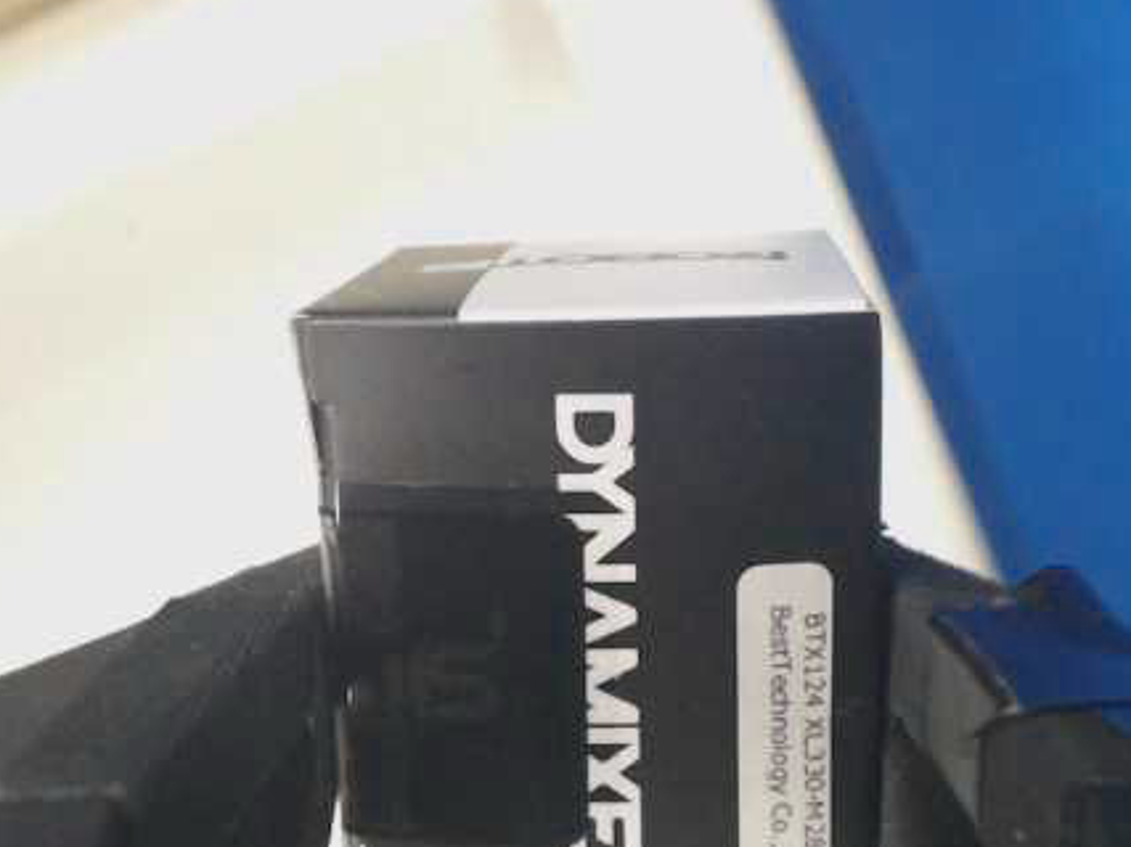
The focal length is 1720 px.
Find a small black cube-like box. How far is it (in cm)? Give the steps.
Location: (599, 453)
Edge pixels: (329, 613), (879, 593)
Size in the image = sqrt((879 - 329)^2 + (613 - 593)^2) = 550 px
True size ≈ 4.4 cm
Depth = focal length * true size / size in the image = 1720 * 4.4 / 550 = 13.8 cm
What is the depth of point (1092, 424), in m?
0.32
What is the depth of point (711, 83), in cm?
26.9
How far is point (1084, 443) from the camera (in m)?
0.32
